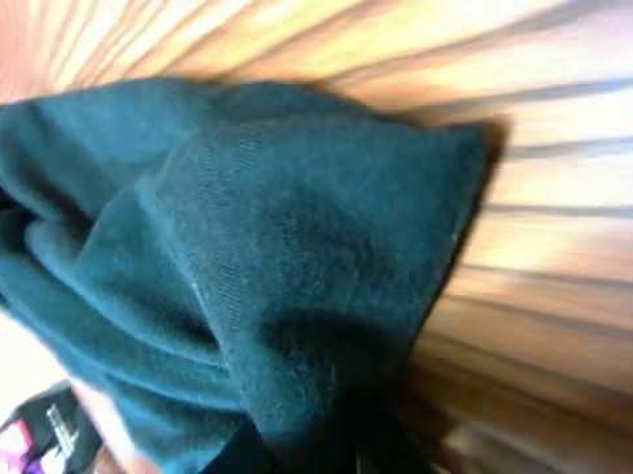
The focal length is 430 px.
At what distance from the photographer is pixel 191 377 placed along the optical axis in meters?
0.116

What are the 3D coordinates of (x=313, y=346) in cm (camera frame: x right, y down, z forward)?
(-0.1, 1.8, 7.2)

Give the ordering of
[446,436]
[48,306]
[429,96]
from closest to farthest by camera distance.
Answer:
[429,96]
[446,436]
[48,306]

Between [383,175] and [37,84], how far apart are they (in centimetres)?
23.3

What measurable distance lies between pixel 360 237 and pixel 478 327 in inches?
0.92

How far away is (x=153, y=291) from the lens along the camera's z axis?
116 millimetres

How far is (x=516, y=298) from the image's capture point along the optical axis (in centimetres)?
6.1

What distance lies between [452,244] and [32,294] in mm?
161

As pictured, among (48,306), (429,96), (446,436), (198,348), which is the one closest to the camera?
(429,96)

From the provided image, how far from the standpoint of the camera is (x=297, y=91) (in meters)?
0.078

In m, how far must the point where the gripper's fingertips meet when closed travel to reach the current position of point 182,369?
0.045

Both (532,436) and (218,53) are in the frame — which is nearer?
(532,436)

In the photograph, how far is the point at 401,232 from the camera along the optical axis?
6.6 centimetres

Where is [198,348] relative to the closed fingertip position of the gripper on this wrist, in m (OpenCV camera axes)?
(-0.031, -0.006, 0.013)

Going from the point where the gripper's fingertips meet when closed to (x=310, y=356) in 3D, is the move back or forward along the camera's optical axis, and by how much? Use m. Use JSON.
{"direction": "back", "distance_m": 0.024}

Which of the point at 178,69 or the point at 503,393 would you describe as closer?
the point at 503,393

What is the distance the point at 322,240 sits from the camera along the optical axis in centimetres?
6.9

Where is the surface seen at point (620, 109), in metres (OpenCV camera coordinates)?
(0.032, -0.013, 0.045)

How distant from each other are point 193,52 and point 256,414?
83 millimetres

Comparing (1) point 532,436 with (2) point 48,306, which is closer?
(1) point 532,436

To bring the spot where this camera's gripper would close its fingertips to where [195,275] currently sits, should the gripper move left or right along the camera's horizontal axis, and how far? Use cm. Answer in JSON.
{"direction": "left", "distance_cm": 2.3}

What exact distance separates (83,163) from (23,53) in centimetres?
12.2

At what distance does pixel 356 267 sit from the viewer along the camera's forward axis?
2.76 inches

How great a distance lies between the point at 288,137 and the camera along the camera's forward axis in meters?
0.068

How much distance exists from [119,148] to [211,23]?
0.058m

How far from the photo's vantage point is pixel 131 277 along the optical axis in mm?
119

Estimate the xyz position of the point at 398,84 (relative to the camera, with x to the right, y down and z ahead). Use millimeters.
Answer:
(12, -23, 63)
